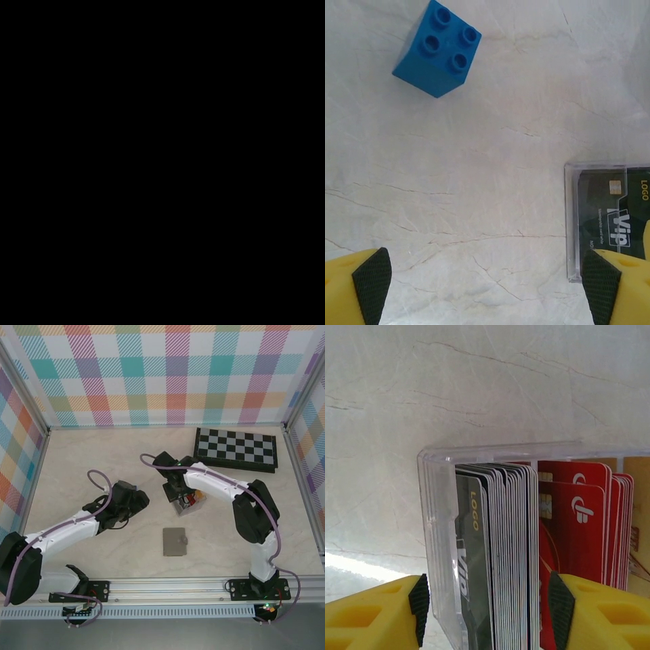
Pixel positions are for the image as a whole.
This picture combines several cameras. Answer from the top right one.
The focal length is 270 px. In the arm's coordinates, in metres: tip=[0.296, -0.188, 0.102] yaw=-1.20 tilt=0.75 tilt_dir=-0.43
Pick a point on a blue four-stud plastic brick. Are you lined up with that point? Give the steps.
Blue four-stud plastic brick: at (437, 48)
Spot straight below the gripper: (408, 225)
Offset right in the image ~ -0.001 m
Offset up in the image ~ 0.092 m
Image right, in the arm's axes = (cos(yaw), sin(yaw)) = (cos(-1.20), sin(-1.20)) = (0.362, -0.932)
Image up, in the arm's axes = (-sin(yaw), cos(yaw)) = (0.932, 0.362)
Move = offset right * image right + offset up * image up = -0.001 * (0.362, -0.932) + 0.092 * (0.932, 0.362) = (0.085, 0.034) m
Target = tip + move = (0.296, -0.188) + (0.085, 0.034) = (0.381, -0.154) m
Distance to move = sqrt(0.085**2 + 0.034**2) = 0.092 m
Lined up (within 0.02 m)? 0.092 >= 0.02, so no
